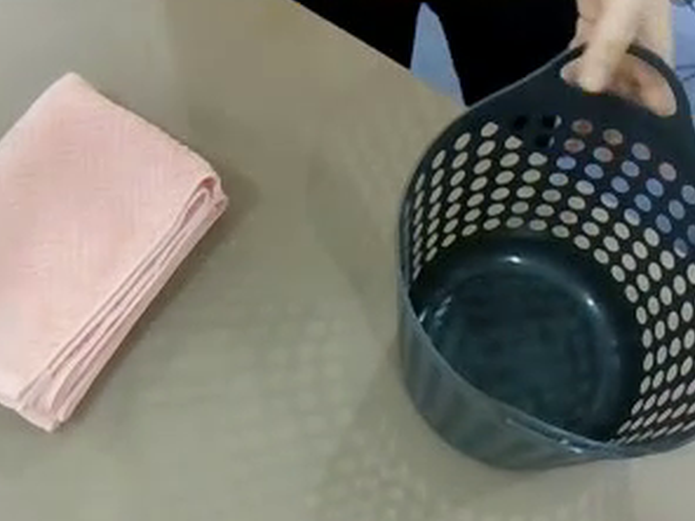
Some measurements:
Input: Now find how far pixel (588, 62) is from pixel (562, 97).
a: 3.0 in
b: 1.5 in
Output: b
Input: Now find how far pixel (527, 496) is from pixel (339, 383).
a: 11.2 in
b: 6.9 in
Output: b
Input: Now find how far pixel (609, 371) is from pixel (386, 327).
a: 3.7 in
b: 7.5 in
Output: b
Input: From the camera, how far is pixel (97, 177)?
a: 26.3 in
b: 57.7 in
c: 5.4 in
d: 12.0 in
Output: a
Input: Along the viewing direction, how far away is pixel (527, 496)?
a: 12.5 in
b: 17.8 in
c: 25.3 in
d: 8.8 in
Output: c
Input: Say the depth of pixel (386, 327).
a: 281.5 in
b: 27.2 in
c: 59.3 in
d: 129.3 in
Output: b
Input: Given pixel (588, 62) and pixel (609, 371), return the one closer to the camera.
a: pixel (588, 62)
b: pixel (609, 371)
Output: a
